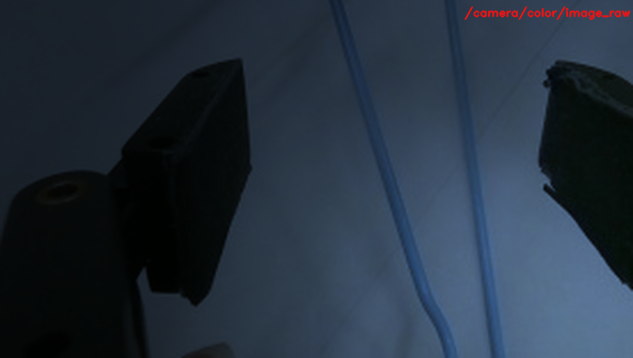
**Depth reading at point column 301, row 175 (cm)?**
Its depth is about 20.5 cm.

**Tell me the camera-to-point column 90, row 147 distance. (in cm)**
Roughly 20.1 cm.

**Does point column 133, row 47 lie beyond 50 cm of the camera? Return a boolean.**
false

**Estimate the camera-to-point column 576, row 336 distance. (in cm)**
Looks like 19.2 cm.

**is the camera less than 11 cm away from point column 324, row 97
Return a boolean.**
false

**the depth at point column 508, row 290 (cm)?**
Point column 508, row 290 sits about 19.6 cm away.

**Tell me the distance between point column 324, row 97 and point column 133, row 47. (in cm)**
8.5 cm

